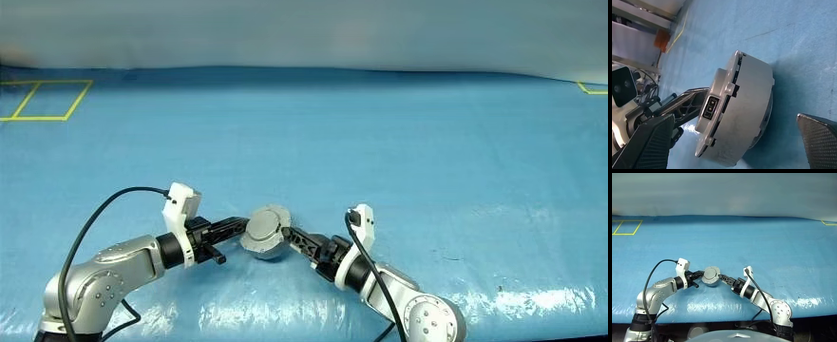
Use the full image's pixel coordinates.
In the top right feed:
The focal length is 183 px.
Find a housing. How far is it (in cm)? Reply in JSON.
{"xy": [747, 113], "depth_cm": 11.5}
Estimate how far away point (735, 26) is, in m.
0.262
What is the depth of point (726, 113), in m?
0.114
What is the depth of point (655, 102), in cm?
20.6
